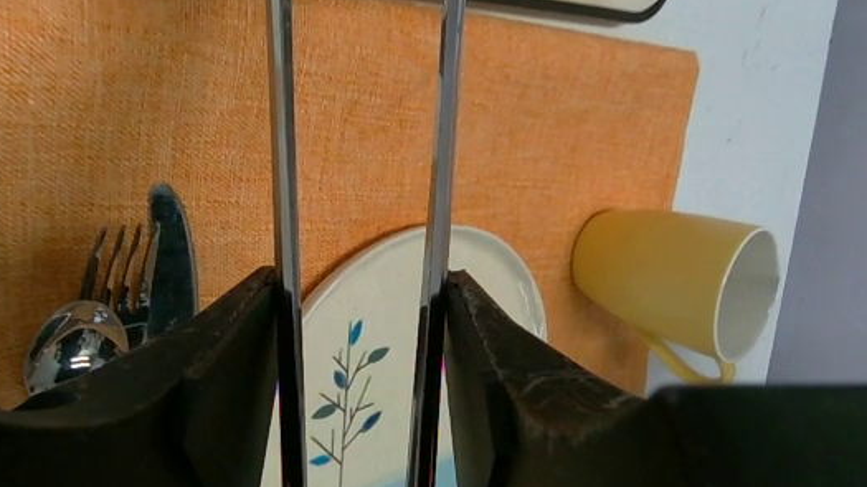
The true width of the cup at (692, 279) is 11.8 cm.
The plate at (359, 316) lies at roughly 31.4 cm from the camera.
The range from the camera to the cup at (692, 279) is 35.6 cm.
